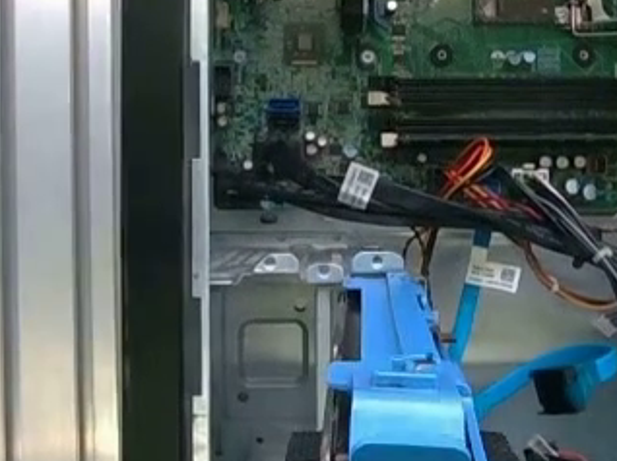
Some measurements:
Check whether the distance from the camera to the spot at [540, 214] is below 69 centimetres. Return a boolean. true
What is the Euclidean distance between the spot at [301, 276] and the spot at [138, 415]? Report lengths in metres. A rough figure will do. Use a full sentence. The vector from the spot at [301, 276] to the spot at [138, 415] has a length of 0.07 metres.
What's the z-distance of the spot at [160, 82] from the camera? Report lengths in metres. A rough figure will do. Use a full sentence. Looking through the camera, the spot at [160, 82] is about 0.24 metres away.
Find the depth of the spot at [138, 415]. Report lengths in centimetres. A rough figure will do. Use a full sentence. The spot at [138, 415] sits 25 centimetres from the camera.
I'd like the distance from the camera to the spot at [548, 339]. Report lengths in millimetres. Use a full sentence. The spot at [548, 339] lies at roughly 418 millimetres from the camera.
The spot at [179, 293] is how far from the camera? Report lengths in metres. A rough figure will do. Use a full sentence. The camera sees the spot at [179, 293] at a depth of 0.25 metres.
